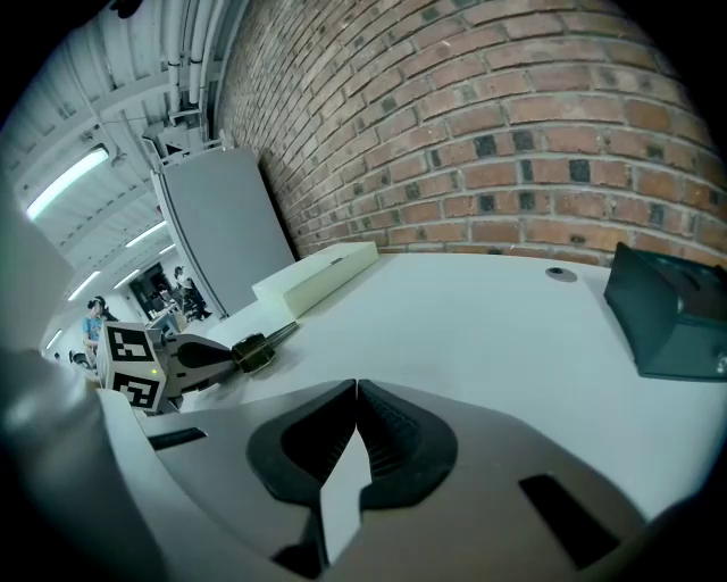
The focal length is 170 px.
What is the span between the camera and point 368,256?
49.5 centimetres

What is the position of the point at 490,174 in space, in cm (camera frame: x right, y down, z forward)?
(26.6, -24.7, 25.3)

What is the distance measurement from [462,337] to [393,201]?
41.9 centimetres

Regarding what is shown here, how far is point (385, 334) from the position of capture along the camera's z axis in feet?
0.74

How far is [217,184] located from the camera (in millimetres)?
609

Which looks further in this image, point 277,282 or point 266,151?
point 266,151

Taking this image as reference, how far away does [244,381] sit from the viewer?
0.22 metres

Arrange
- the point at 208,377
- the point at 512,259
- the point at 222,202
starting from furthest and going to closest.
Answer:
the point at 222,202 > the point at 512,259 > the point at 208,377

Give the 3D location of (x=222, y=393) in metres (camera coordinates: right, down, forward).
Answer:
(-0.214, 0.153, 0.203)

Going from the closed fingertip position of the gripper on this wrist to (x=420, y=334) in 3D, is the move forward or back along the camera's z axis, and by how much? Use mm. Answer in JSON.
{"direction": "forward", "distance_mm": 99}

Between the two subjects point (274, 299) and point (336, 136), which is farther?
point (336, 136)

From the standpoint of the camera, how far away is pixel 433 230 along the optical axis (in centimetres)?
41.6

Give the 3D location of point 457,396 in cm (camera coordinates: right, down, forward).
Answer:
(8.6, 8.8, 12.5)

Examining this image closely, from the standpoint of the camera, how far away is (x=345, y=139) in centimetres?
42.1

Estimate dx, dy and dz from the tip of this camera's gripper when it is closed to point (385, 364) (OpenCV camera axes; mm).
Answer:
(37, 24, 78)

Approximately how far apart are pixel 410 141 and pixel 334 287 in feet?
1.33

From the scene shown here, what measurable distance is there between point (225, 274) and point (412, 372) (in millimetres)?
929

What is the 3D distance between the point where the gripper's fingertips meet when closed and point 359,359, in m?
0.10

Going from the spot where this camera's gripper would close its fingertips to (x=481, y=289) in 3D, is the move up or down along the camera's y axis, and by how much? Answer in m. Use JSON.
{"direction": "up", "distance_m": 0.064}

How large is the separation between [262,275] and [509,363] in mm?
1031

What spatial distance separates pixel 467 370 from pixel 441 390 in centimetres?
3.4

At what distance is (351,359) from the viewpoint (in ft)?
0.68

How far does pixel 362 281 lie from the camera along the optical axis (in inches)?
16.37

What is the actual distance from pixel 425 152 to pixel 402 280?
1.015 feet

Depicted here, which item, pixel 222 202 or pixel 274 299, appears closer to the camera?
pixel 274 299

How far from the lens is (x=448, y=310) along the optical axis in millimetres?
227

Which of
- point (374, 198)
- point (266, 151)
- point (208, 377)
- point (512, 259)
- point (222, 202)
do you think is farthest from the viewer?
point (266, 151)
